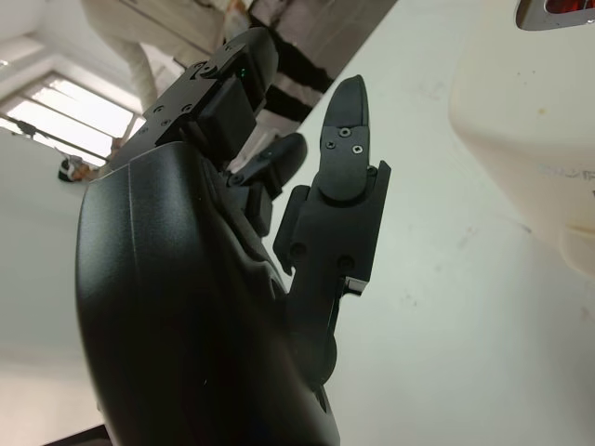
Determine whether point x=583, y=116 is located at a distance greater than 0.49ft from the camera. No.
What's the depth of point x=98, y=77 in this frame (feet)? Just the number. 10.4
Give an estimate of the distance between point x=98, y=77 and point x=90, y=52. Use feet. Just the number. 0.9
distance from camera to point x=68, y=88 (feet)? Just the number. 10.4
depth of point x=76, y=20
Use feet. Just the number. 9.1
How far away from the viewer does point x=90, y=52 sit (feet)? Just the number. 9.9
